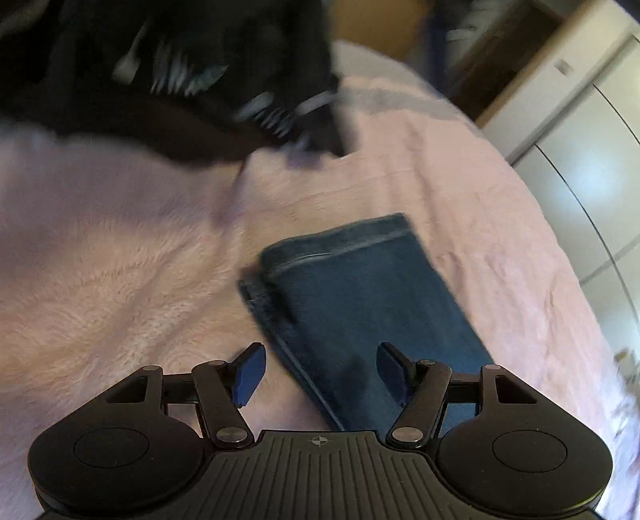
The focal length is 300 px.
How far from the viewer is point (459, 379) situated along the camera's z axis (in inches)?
3.40

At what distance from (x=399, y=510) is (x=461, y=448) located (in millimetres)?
21

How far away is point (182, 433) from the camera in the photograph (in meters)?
0.05

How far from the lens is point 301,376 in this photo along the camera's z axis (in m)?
0.16

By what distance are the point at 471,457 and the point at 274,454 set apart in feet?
0.13

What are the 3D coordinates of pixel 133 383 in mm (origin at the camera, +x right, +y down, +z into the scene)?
(-58, 32, 73)

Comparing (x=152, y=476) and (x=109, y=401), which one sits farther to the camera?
(x=109, y=401)

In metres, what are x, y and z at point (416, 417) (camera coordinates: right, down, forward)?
(0.023, 0.034, 0.065)

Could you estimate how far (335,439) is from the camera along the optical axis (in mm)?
57

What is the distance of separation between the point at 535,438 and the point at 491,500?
0.02 meters

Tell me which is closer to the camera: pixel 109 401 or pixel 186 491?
pixel 186 491

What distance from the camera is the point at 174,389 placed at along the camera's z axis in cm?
8.0

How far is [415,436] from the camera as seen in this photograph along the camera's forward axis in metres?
0.06

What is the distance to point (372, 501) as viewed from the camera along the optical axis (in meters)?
0.04

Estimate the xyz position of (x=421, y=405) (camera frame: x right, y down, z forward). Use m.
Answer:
(0.025, 0.033, 0.070)

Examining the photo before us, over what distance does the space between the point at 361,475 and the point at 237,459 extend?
0.080 ft

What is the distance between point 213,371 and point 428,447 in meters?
0.07

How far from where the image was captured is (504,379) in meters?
0.08

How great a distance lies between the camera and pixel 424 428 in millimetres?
60

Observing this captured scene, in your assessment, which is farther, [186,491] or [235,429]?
[235,429]

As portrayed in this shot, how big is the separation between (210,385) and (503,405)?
8.1cm
